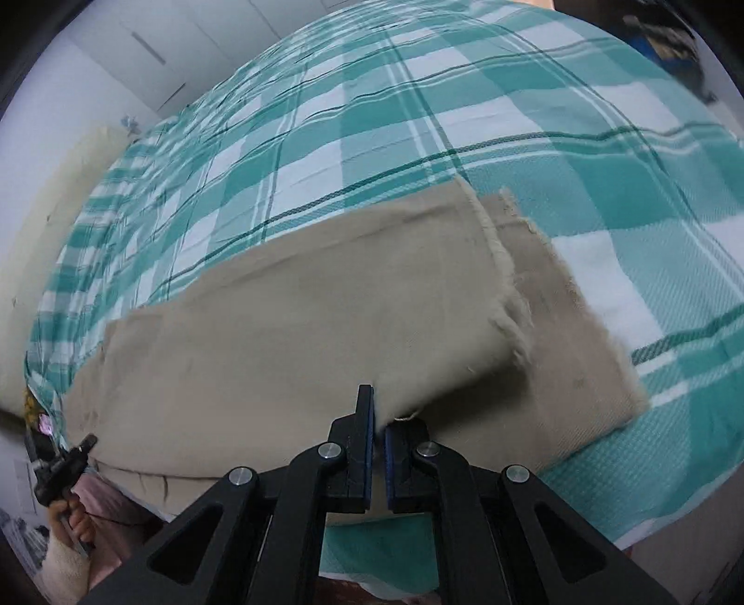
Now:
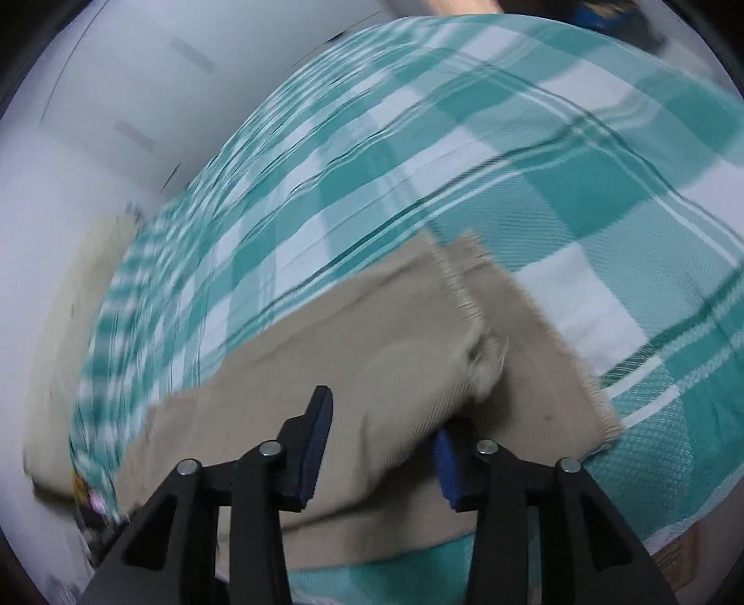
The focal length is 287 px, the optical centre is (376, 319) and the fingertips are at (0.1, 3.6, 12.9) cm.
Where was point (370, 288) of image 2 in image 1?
[392, 223]
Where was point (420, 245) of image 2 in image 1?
[454, 191]
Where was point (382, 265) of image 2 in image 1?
[407, 202]
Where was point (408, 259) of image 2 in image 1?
[439, 201]
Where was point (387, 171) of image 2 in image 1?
[420, 116]
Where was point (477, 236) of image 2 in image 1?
[513, 196]
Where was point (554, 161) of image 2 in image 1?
[593, 155]
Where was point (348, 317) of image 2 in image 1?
[361, 248]
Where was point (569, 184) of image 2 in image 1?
[606, 180]
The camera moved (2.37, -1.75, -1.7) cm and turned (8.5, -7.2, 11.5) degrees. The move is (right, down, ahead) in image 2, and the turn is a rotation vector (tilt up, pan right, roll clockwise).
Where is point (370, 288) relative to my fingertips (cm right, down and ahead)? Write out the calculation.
Match in image 1: (392, 223)
Lens distortion: small
Corrected for the turn = (392, 223) rotated by (-8.5, 7.2, -11.5) degrees = (412, 263)
Shift in x = 412 − 370 = 42 px
Pixels from centre = 412 − 376 = 36 px
Depth = (focal length × move right − pixels from centre × move ahead) ÷ shift = (287 × 2.37 − 36 × (-1.7)) ÷ 42 = (680.19 − (-61.2)) ÷ 42 = 741.39 ÷ 42 = 17.7 cm
Right of the camera = (x − centre x) × depth ÷ focal length = (370 − 376) × 17.7 ÷ 287 = -0.4 cm
Down from the camera = (y − centre y) × depth ÷ focal length = (288 − 319) × 17.7 ÷ 287 = -1.9 cm
From the fingertips = (right, down, depth) − fingertips = (-0.4, -1.9, 17.7) − (0.1, 3.6, 12.9) = (-0.5, -5.5, 4.8) cm
Between the fingers? no
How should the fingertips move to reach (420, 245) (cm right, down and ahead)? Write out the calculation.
Match in image 1: (454, 191)
Lens distortion: noticeable, but triangulation still works here
Corrected for the turn = (454, 191) rotated by (-8.5, 7.2, -11.5) degrees = (465, 219)
Shift in x = 465 − 420 = 45 px
Pixels from centre = 465 − 376 = 89 px
Depth = (focal length × move right − pixels from centre × move ahead) ÷ shift = (287 × 2.37 − 89 × (-1.7)) ÷ 45 = (680.19 − (-151.3)) ÷ 45 = 831.49 ÷ 45 = 18.5 cm
Right of the camera ≈ 3.0 cm
Down from the camera ≈ -4.9 cm
From the fingertips = (right, down, depth) − fingertips = (3.0, -4.9, 18.5) − (0.1, 3.6, 12.9) = (2.9, -8.5, 5.6) cm
Between the fingers? no
